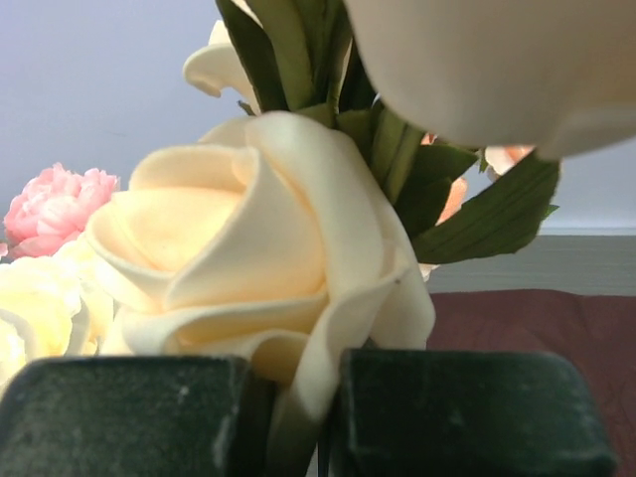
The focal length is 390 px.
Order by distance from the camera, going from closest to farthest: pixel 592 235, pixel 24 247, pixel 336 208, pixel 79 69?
1. pixel 336 208
2. pixel 24 247
3. pixel 79 69
4. pixel 592 235

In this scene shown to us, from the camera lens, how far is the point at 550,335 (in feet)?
2.062

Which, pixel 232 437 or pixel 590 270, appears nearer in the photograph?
pixel 232 437

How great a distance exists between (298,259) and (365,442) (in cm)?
4.7

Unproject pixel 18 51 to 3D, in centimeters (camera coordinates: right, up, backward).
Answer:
(-31.5, 19.8, -40.4)

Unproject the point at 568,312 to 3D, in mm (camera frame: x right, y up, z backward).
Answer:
(423, -121, -653)

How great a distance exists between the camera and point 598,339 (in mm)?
608

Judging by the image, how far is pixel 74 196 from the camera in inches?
8.16

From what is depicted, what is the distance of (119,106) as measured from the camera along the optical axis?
1.383 feet

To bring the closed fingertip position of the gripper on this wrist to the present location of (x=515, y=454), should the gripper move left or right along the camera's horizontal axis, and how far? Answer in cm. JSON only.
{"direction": "right", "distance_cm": 1.8}

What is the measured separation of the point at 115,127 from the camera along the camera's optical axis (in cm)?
42.1

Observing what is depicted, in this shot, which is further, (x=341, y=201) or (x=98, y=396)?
(x=341, y=201)

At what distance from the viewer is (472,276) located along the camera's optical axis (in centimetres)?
75.7

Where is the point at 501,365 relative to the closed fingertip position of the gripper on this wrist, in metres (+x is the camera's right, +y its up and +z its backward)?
(0.019, 0.007, 0.116)

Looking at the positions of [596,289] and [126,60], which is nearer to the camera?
[126,60]

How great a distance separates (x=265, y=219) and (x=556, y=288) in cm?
76.9

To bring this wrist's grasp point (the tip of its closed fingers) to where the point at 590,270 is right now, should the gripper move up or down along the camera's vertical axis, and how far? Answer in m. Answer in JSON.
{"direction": "down", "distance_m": 0.037}

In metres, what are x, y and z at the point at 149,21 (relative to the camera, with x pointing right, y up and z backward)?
(-0.191, 0.248, -0.436)

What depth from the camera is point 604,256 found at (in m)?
0.725

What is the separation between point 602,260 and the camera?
28.38 inches

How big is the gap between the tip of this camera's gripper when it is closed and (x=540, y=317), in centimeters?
64.1

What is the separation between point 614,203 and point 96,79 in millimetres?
889

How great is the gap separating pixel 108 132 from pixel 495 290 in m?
0.663

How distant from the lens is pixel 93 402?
3.1 centimetres

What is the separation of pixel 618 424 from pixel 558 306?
20.0 cm

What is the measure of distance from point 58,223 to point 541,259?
79.3 centimetres

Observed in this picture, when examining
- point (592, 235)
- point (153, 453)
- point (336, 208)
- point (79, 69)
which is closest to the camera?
point (153, 453)
